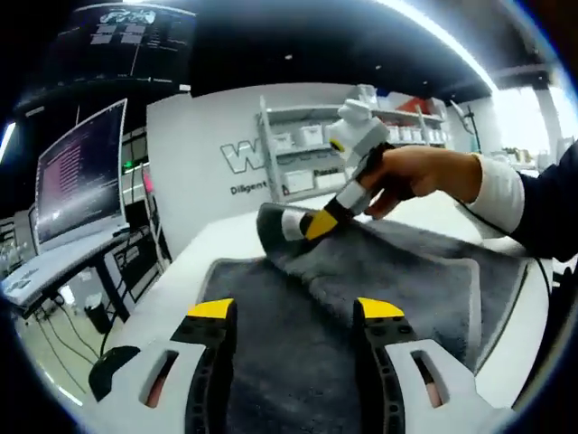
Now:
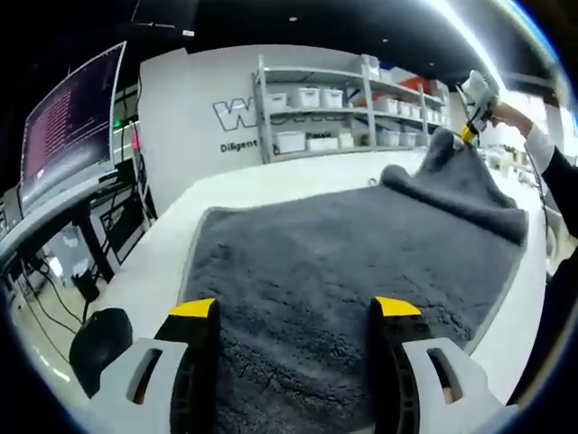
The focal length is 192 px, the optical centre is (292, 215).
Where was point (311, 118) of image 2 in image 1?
[316, 155]
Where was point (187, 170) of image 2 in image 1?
[199, 213]
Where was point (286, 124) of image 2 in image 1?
[293, 163]
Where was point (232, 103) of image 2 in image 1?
[239, 145]
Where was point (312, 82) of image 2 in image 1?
[315, 119]
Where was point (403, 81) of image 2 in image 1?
[401, 106]
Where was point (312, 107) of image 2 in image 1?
[317, 144]
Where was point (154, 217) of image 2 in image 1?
[168, 258]
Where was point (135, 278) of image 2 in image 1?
[150, 318]
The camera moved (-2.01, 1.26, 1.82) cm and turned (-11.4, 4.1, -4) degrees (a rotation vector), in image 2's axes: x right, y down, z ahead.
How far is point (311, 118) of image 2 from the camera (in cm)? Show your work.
Same point in image 1: (316, 155)
Lens distortion: too large to triangulate
Depth by eye ≈ 274.8 cm
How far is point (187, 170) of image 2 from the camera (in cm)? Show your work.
Same point in image 1: (199, 213)
Lens distortion: too large to triangulate
Depth by eye ≈ 236.5 cm
